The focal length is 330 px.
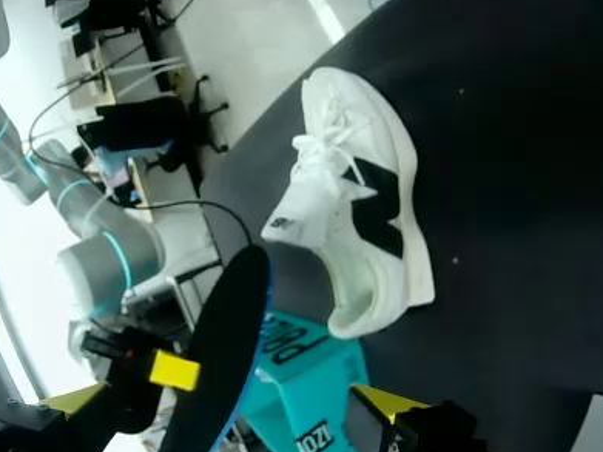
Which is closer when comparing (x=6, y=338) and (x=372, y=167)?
(x=372, y=167)

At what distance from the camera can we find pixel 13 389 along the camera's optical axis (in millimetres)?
1720

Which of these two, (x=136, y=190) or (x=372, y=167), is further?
(x=136, y=190)

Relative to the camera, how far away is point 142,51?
118.74 inches

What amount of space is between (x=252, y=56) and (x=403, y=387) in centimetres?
193.7

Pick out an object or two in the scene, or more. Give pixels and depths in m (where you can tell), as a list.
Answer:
- teal shoebox [310, 423]: 0.440 m
- black desk [569, 122]
- black insole [219, 330]
- white sneaker [353, 205]: 0.309 m

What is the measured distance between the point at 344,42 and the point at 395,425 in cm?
37.6

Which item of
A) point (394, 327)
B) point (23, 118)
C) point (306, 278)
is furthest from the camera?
point (23, 118)

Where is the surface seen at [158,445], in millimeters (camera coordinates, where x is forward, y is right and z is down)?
(2774, -1507, 2447)

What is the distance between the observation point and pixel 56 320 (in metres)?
2.423

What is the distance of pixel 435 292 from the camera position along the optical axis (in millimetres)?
350

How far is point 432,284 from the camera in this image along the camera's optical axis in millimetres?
345

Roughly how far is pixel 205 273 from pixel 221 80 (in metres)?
1.951

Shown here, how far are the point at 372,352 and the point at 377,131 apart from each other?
33.9 cm

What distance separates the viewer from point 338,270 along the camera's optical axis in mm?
368

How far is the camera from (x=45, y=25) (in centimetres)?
246.4

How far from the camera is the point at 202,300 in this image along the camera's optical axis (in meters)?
3.215

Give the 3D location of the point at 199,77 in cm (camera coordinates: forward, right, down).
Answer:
(249.9, -79.9, -129.6)
